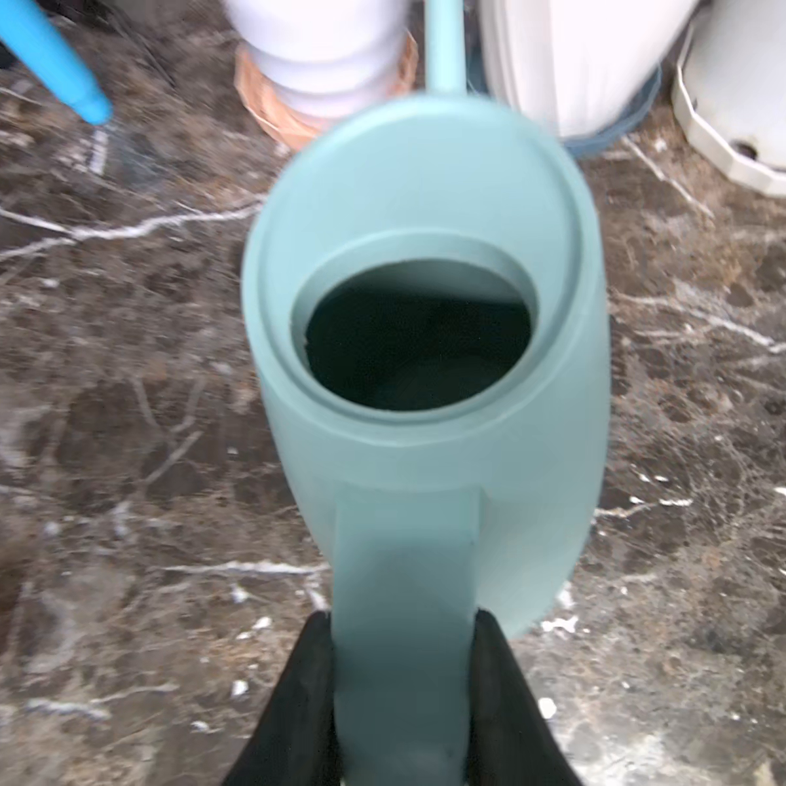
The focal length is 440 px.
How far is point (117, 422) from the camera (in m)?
0.28
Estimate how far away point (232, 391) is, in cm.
28.3
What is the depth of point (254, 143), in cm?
33.9
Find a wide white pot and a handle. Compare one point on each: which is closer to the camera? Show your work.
Wide white pot: pixel (327, 47), depth: about 25.5 cm
Handle: pixel (406, 582), depth: about 8.0 cm
Comparison: 8.0 < 25.5
Closer: handle
